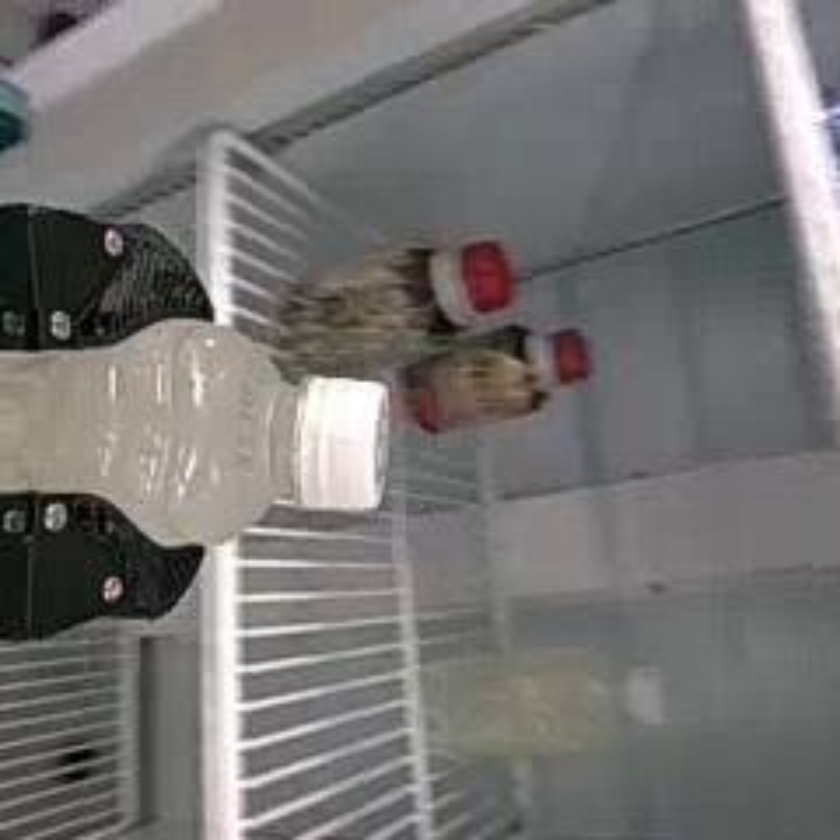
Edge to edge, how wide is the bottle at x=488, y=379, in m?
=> about 0.055 m
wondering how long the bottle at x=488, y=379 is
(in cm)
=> about 13.1 cm
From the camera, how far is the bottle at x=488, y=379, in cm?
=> about 51.1 cm
